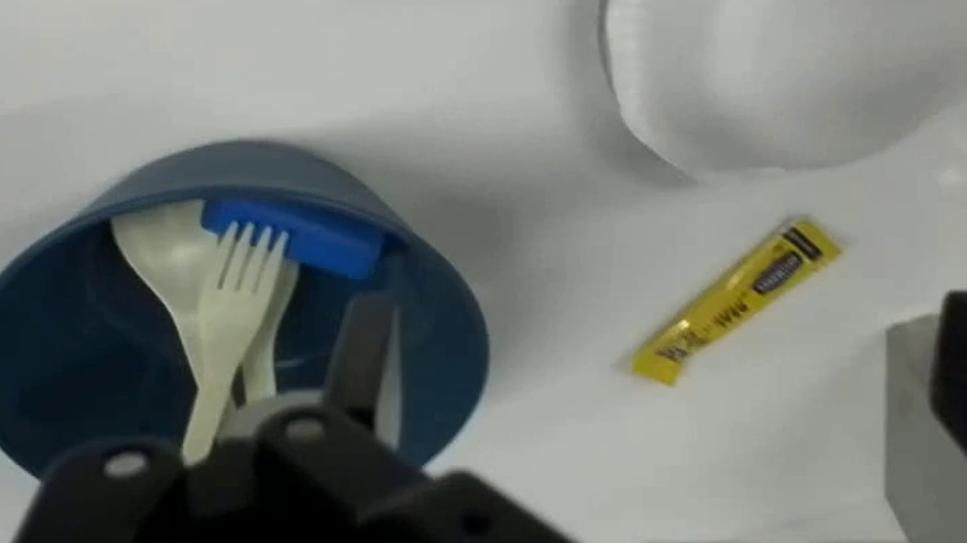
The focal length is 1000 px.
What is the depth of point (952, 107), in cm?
42.2
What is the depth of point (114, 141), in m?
0.364
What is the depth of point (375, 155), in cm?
38.7
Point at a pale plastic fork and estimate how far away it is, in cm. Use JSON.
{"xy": [244, 271], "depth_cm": 36.8}
